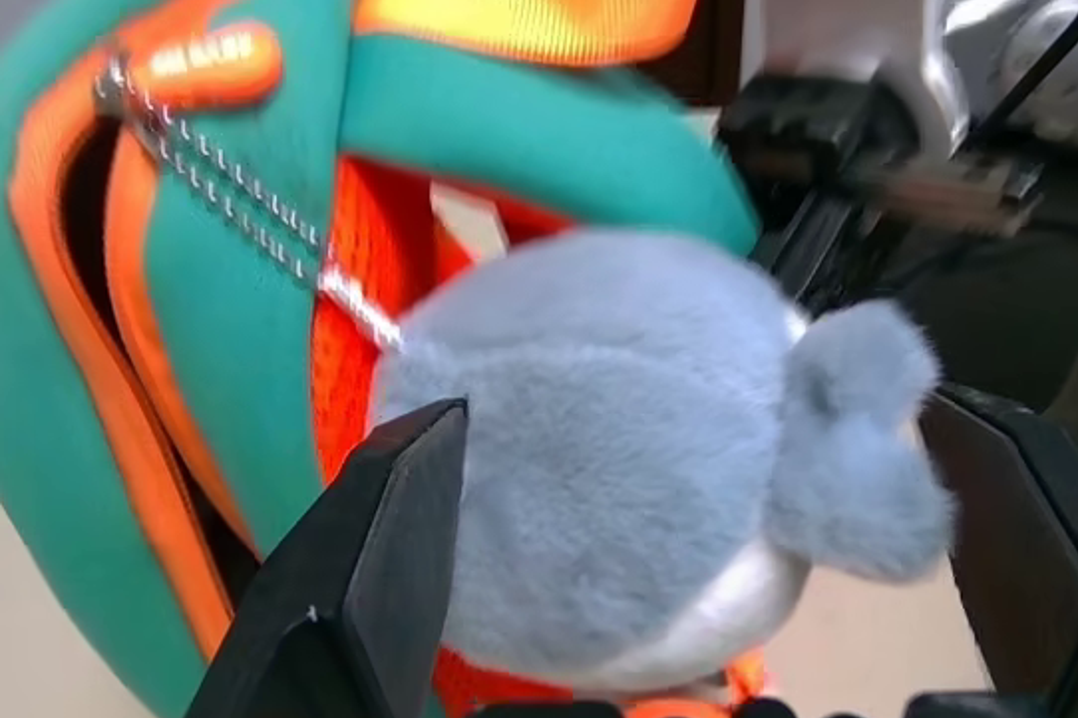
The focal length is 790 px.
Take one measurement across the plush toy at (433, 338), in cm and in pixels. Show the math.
Real size ≈ 15.8 cm
Edges: (28, 545), (737, 184)
Size in pixels = √((737 − 28)² + (545 − 184)²) = 796 px
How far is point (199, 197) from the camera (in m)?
0.127
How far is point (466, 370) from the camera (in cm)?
12.4
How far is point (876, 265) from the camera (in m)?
0.232
